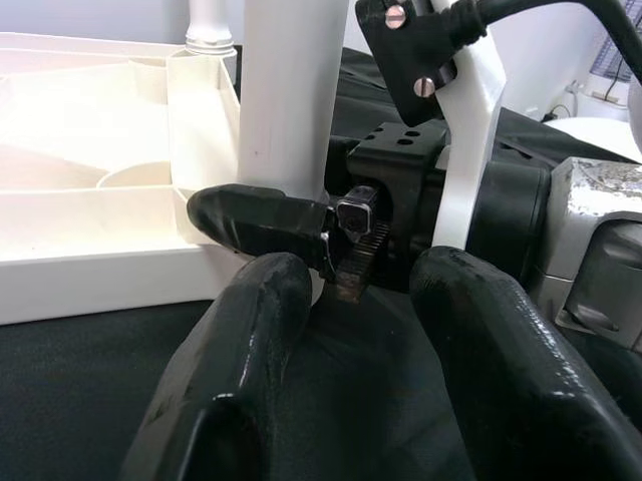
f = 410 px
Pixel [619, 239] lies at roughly 0.106 meters from the camera.
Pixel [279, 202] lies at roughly 0.136 meters from the camera.
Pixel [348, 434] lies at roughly 0.147 meters from the camera.
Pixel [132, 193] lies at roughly 0.170 meters from the camera.
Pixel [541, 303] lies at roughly 0.121 meters from the camera.
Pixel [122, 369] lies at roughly 0.152 meters from the camera.
